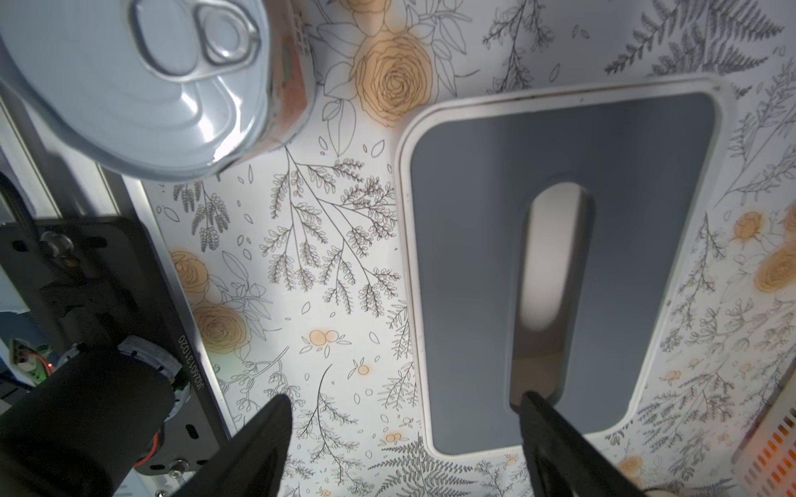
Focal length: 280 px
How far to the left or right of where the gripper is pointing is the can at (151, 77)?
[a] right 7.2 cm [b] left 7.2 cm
b
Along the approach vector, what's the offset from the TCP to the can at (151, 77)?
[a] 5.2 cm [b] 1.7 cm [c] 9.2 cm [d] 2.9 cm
d
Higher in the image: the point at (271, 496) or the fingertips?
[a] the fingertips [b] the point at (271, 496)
a
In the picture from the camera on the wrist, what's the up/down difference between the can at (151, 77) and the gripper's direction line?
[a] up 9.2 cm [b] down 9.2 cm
a
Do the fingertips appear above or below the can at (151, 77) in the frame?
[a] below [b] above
a
